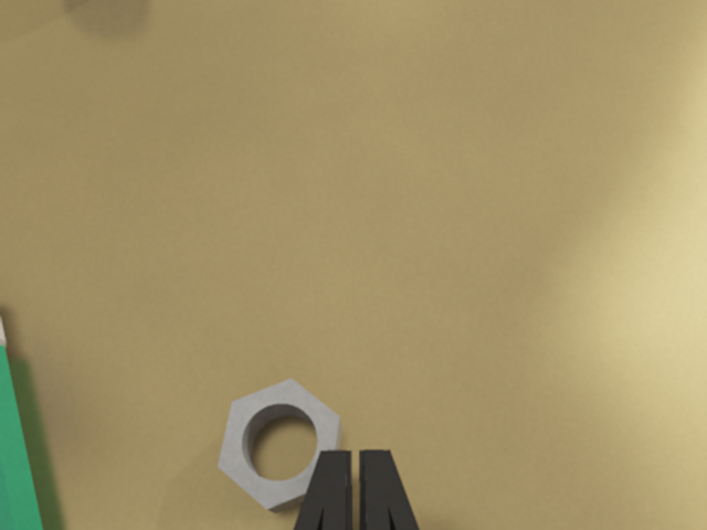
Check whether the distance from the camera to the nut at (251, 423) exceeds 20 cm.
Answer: no
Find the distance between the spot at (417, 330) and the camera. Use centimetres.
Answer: 10.7 cm
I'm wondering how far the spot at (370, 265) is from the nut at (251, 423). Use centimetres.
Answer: 3.4 cm
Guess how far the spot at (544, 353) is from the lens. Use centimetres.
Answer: 10.5 cm
